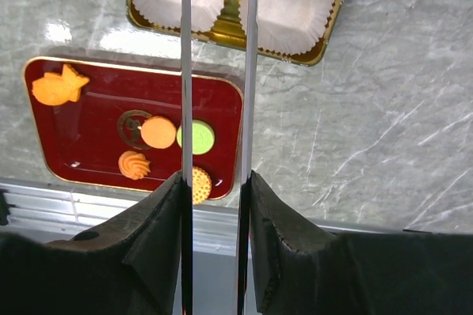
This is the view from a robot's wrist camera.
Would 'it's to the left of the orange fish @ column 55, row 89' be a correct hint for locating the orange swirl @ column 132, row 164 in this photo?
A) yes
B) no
B
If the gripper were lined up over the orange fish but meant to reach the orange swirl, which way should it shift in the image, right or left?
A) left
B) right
B
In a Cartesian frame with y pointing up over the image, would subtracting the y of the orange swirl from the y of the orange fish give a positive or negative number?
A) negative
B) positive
B
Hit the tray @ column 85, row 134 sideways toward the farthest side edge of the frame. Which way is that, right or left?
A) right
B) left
A
